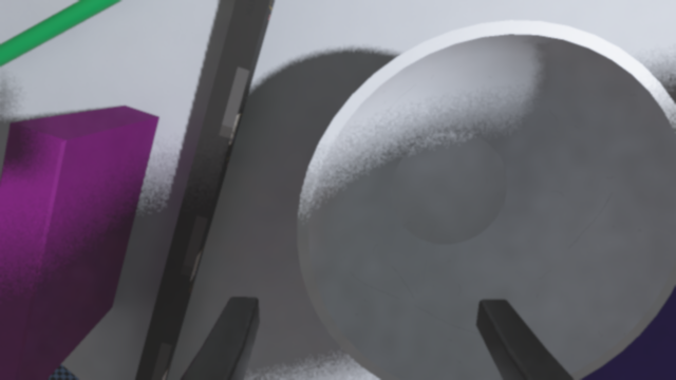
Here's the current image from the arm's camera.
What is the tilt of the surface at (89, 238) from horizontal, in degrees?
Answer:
90°
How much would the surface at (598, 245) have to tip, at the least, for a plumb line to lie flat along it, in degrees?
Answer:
31°
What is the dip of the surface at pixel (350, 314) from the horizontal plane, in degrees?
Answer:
70°
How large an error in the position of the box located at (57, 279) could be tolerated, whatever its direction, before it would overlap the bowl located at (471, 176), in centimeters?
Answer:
7.0 cm
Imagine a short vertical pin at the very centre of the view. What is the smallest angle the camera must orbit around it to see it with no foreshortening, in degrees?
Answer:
75°
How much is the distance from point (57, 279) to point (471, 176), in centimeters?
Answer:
17.2 cm
